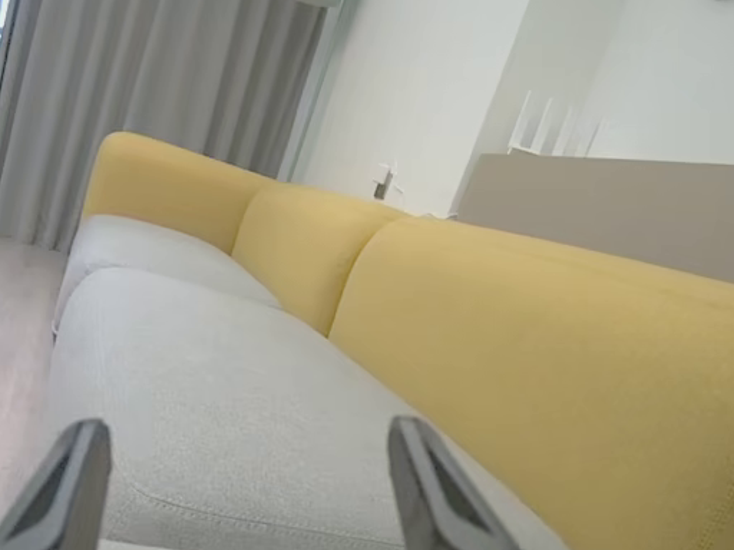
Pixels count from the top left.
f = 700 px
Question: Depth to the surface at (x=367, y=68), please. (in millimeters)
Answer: About 2991 millimeters.

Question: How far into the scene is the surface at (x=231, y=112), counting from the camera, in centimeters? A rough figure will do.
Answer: About 365 centimeters.

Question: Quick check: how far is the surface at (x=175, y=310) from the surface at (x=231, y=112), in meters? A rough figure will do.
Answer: About 2.66 meters.

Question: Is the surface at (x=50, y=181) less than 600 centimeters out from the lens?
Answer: Yes.

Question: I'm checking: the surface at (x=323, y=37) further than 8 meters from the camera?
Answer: No.

